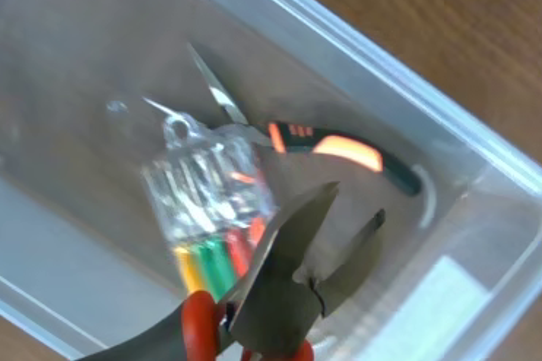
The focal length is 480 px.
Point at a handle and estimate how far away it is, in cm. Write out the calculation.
Position in the image: (294, 138)
Endpoints: (267, 128), (417, 177)
Size in pixels = sqrt((417 - 267)^2 + (177 - 128)^2) = 158 px
True size ≈ 9.2 cm
Depth = focal length * true size / size in pixels = 480 * 9.2 / 158 = 27.9 cm
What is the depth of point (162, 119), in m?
0.288
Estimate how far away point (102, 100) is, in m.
0.289
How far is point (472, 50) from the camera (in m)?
0.264
